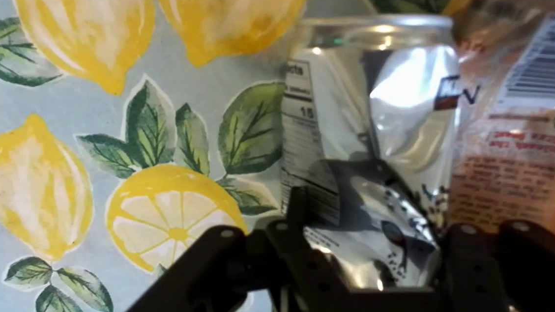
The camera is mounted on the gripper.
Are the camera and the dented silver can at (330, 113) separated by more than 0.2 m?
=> Nope.
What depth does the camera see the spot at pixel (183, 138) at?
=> 0.187 m.
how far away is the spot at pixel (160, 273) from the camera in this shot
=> 0.216 m.
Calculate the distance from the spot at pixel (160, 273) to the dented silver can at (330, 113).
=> 0.149 m.
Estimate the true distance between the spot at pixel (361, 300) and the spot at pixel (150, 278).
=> 0.169 m.
